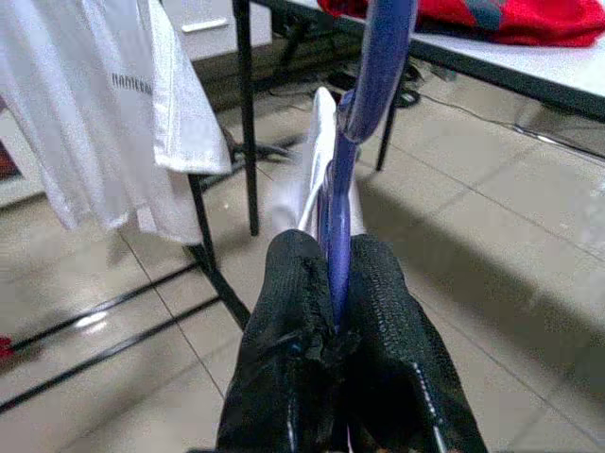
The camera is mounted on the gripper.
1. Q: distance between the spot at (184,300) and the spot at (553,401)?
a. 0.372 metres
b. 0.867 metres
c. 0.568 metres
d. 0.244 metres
b.
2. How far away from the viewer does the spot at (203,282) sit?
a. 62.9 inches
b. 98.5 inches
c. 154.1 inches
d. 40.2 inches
d.
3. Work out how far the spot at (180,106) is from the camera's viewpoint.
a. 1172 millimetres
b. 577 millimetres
b.
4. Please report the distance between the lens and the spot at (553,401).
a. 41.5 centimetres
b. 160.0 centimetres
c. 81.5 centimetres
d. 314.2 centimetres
c.
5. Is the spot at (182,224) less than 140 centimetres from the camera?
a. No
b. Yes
b.
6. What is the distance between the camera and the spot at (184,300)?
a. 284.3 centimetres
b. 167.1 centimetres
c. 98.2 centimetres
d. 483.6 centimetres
c.
